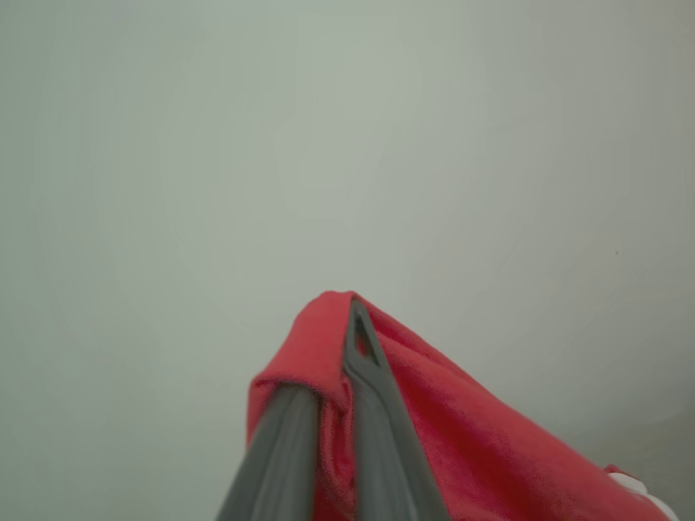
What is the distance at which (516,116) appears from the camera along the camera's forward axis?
26.72 inches

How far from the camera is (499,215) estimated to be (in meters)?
0.677

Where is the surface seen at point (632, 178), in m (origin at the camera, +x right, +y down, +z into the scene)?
(0.545, -0.158, 0.684)

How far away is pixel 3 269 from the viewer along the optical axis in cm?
63.3

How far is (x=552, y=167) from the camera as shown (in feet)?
2.230

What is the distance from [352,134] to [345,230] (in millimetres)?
175

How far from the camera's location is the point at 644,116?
685mm

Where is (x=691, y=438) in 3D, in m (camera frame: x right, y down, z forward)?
(0.724, 0.372, 0.692)

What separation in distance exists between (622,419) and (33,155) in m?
1.242

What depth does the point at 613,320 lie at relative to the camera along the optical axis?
682mm

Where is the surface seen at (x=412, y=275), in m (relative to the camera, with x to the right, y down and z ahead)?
(0.121, 0.028, 0.672)

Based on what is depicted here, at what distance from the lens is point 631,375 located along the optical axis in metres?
0.684

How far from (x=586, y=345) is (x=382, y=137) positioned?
0.562 meters

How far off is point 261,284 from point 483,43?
60.4 centimetres

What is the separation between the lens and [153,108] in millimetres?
649

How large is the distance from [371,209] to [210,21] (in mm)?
441

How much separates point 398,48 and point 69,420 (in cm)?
93.2

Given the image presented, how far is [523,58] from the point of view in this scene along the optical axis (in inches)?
26.78
